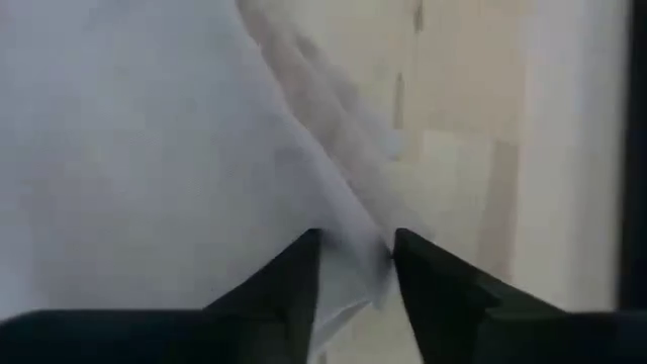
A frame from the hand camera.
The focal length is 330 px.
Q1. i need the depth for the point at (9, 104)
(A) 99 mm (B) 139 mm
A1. A

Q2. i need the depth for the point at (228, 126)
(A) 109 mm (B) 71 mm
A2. A

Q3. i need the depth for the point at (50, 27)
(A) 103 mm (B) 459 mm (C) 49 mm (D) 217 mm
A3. A

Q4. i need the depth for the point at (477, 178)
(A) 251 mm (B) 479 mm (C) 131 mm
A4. C

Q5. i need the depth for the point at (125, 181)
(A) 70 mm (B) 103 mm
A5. B

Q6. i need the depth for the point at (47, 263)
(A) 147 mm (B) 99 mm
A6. B

